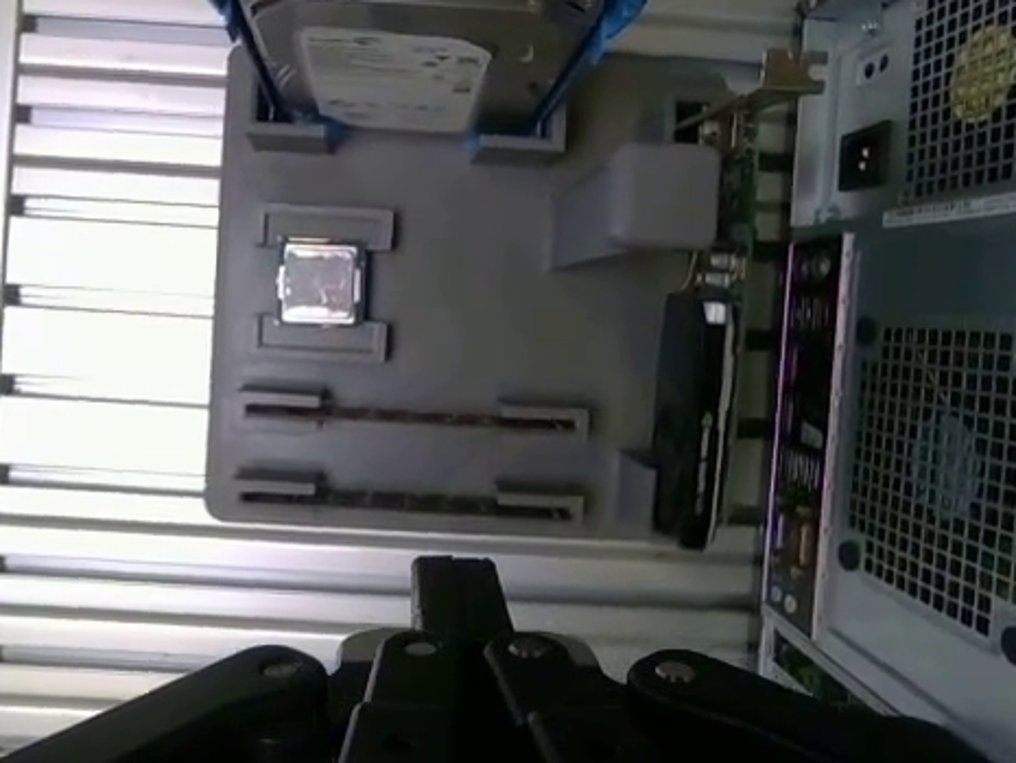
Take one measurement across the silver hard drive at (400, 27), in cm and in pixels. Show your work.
Actual size ~ 11.1 cm
Edges: (221, 11), (604, 46)
Size in the image = sqrt((604 - 221)**2 + (46 - 11)**2) = 385 px
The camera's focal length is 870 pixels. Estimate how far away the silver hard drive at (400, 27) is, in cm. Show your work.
Depth = focal length * actual size / size in the image = 870 * 11.1 / 385 = 25.1 cm
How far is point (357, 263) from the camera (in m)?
0.359
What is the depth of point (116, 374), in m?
0.377
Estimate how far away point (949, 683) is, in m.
0.254
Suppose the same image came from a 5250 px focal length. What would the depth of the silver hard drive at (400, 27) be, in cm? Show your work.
Depth = focal length * actual size / size in the image = 5250 * 11.1 / 385 = 151.4 cm
